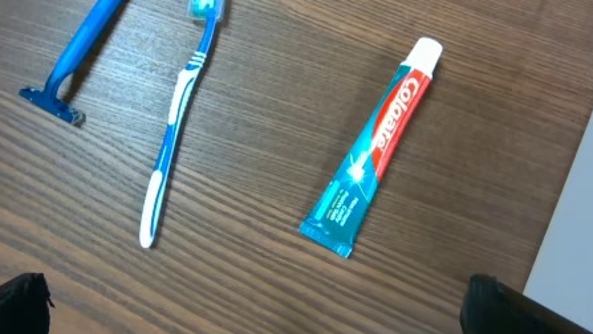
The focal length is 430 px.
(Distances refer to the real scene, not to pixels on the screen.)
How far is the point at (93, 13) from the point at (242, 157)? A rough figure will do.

13 cm

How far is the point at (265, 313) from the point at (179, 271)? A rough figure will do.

6 cm

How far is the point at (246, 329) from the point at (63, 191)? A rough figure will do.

15 cm

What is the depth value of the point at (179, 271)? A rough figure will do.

27 cm

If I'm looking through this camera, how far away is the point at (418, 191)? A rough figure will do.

28 cm

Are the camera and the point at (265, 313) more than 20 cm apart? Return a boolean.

true

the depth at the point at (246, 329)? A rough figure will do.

27 cm

